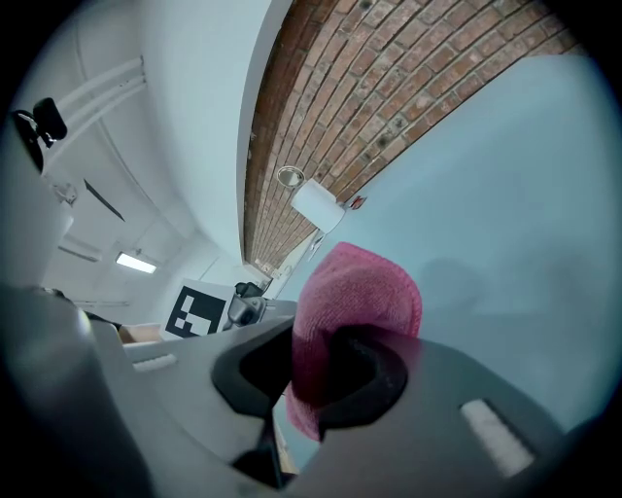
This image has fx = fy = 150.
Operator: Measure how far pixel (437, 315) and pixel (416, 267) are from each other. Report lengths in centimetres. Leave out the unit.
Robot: 6.6
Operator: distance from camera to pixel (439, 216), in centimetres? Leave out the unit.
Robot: 16.0
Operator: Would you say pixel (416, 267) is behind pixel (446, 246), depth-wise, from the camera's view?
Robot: Yes
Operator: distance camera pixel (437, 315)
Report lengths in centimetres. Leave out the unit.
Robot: 9.6
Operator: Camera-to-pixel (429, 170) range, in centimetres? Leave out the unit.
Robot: 24.0
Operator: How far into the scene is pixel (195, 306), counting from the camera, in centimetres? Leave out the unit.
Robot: 11.6
